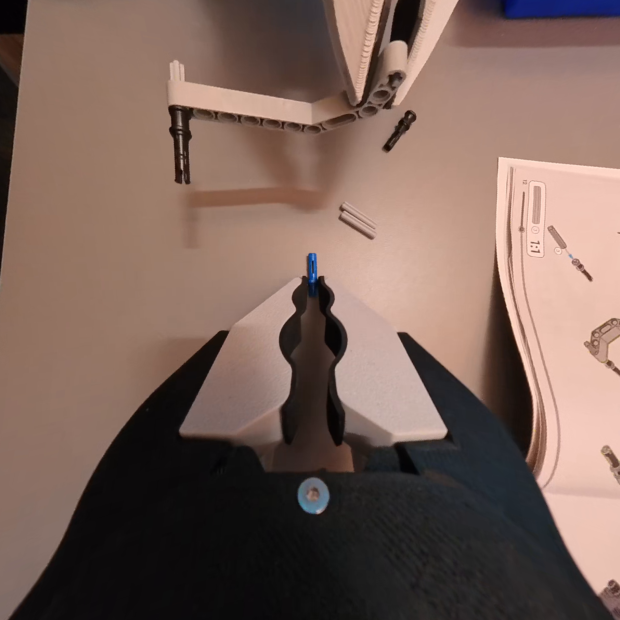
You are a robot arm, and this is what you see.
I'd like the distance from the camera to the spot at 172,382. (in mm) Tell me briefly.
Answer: Depth: 77 millimeters.
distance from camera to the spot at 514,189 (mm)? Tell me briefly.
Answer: It's roughly 160 millimeters from the lens.
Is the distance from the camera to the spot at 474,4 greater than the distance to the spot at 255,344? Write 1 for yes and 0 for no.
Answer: 1
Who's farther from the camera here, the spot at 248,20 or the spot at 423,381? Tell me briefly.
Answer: The spot at 248,20, I'd say.
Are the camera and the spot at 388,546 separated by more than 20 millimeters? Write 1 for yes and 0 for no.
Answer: 1
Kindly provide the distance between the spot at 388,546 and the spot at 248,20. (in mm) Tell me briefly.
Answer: That's roughly 248 millimeters.
